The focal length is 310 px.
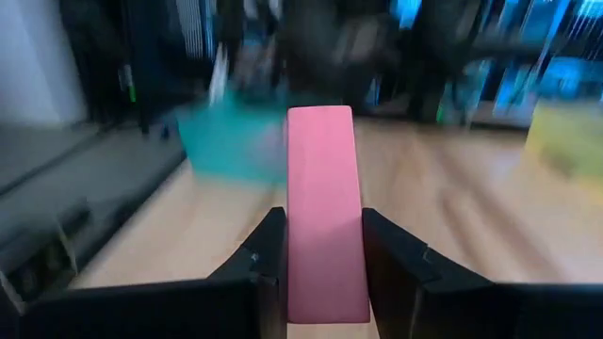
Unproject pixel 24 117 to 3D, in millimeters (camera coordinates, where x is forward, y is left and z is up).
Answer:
(2657, 2485, 459)

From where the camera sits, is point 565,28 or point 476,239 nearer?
point 476,239

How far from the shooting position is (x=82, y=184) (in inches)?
72.40

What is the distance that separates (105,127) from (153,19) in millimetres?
1042

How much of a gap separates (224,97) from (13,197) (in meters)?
1.959

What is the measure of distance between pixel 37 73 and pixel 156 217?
3.096 m

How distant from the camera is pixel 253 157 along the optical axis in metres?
0.347

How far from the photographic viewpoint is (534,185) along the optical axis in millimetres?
401

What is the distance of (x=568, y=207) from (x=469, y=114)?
269 mm

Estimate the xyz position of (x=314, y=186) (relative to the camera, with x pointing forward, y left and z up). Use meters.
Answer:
(0.100, -0.002, -0.006)

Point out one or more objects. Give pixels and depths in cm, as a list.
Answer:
- pink block [325, 212]: 9.5 cm

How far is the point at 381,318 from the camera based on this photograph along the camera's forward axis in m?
0.083

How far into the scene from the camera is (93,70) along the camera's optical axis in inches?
93.97

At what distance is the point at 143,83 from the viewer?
2.288 m

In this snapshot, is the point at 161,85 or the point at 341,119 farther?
the point at 161,85

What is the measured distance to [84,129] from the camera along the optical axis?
2.564m

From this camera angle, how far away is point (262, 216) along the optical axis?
30.8cm

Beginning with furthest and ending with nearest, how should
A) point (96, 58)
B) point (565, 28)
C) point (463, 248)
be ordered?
point (96, 58) > point (565, 28) > point (463, 248)
